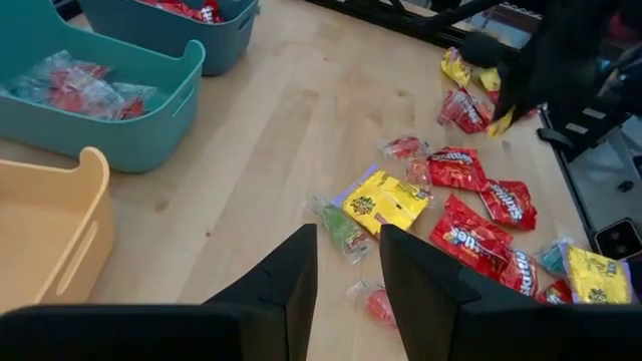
Query: Would a block dropped immediately to the image-right of the red candy packet @ x=507, y=196 crowd the space between the red candy packet @ x=507, y=196 and the yellow candy packet @ x=382, y=201?
1) yes
2) no
Result: 2) no
Query: Splitting the image with a vertical line between the red candy packet @ x=507, y=196 and the yellow candy packet @ x=382, y=201, is the red candy packet @ x=507, y=196 in the left or right part?
1) left
2) right
Result: 2) right
Query: Would nudging the camera rightward bring the darker teal bin @ x=127, y=20 closer to the middle of the view?
1) yes
2) no
Result: 2) no
